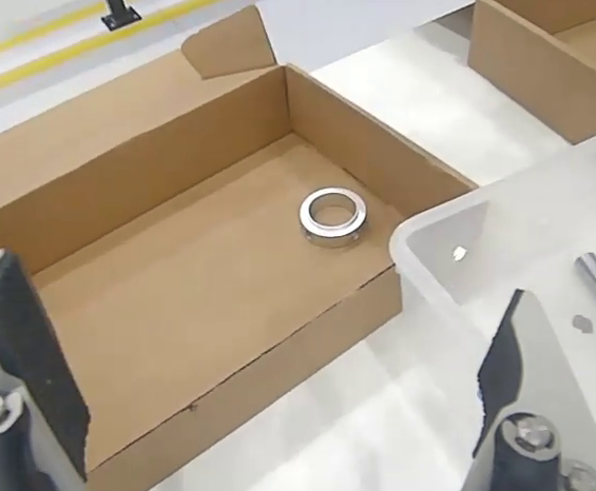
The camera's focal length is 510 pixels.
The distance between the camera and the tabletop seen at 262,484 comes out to 27.9 centimetres.
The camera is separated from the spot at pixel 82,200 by 37.5 centimetres.
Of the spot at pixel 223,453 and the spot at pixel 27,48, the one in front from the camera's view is the spot at pixel 223,453.
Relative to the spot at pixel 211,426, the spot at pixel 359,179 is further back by 14.6 centimetres.
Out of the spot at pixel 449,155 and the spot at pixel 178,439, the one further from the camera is the spot at pixel 449,155.
